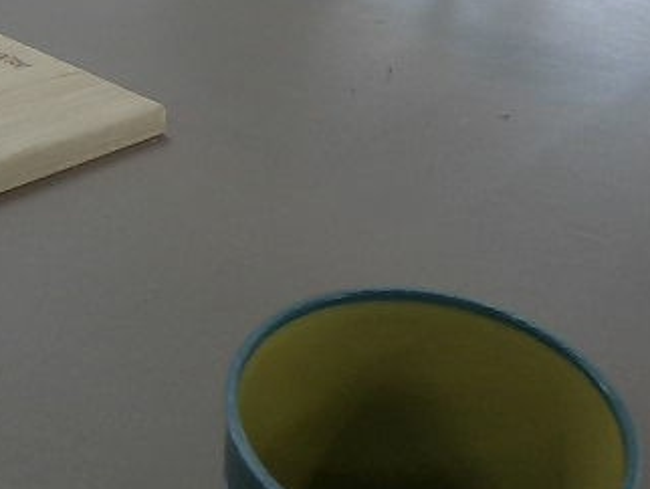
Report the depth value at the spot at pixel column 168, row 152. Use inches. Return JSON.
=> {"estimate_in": 19.4}
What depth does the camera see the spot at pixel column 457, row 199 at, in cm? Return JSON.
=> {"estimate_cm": 48.7}
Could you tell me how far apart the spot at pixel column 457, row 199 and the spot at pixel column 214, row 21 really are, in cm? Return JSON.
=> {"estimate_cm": 29.3}
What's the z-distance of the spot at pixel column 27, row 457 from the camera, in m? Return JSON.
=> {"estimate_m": 0.294}
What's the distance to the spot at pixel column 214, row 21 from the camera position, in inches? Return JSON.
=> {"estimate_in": 27.3}
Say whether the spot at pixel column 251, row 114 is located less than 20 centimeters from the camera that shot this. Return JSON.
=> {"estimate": false}
